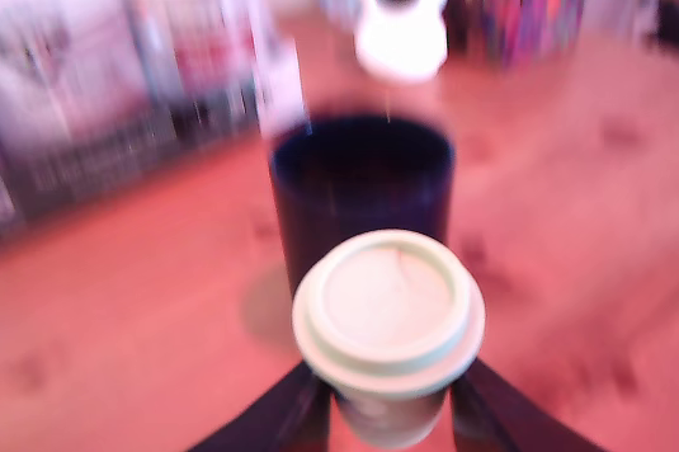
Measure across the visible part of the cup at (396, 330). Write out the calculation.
True span ≈ 3.2 cm
Endpoints: (325, 379), (473, 280)
Span in pixels = √((473 − 325)² + (379 − 280)²) = 178 px
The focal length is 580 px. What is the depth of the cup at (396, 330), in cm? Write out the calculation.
Distance from the camera = focal length × true span ÷ span in pixels = 580 × 3.2 ÷ 178 = 10.4 cm
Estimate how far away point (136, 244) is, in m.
0.35
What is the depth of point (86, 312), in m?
0.31
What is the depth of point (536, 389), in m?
0.27
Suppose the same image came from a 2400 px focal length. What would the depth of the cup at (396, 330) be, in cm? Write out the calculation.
Distance from the camera = focal length × true span ÷ span in pixels = 2400 × 3.2 ÷ 178 = 43.1 cm
